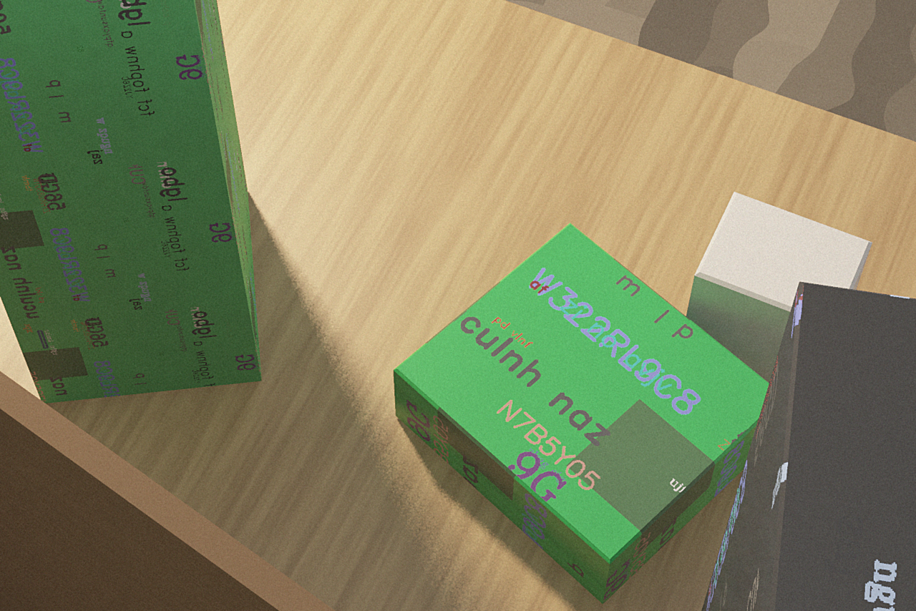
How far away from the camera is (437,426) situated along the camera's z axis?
0.49 meters

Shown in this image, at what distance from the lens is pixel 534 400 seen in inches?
19.15

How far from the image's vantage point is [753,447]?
392mm

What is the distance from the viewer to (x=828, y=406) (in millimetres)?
328

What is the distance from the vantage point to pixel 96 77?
0.40m

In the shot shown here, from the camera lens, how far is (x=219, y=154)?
1.408ft

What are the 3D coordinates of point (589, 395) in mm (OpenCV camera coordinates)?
(35, 24, 487)

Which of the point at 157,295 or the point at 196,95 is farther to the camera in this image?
the point at 157,295

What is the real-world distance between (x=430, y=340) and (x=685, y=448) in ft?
0.25

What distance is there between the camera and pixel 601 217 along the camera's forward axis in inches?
21.75

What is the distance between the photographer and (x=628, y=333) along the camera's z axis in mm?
498

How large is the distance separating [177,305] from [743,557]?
0.18 m

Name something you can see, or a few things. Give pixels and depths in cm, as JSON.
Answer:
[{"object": "box", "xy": [583, 408], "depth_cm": 48.5}]

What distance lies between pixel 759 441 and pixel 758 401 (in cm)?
11.0

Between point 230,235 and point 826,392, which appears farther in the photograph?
point 230,235

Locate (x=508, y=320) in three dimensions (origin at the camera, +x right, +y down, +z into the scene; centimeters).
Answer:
(1.4, 0.4, 50.0)

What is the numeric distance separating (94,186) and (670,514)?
17.1 centimetres

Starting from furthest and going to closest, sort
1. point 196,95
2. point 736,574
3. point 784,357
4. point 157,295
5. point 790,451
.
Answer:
point 157,295 → point 196,95 → point 736,574 → point 784,357 → point 790,451
